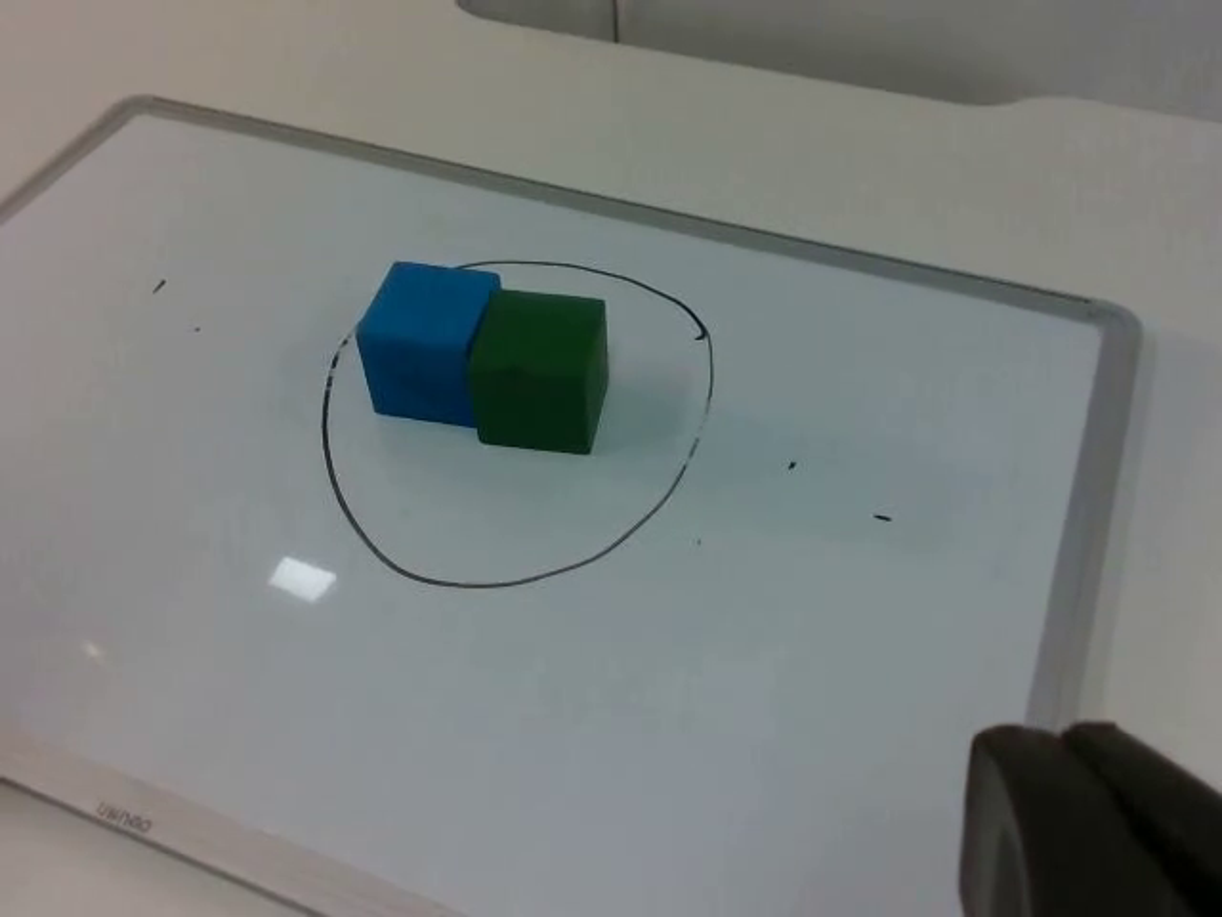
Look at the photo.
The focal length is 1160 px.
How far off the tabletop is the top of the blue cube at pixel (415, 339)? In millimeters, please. 54 mm.
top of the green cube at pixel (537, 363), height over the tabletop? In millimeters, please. 56 mm.
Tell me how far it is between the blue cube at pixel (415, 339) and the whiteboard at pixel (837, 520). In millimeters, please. 190 mm.
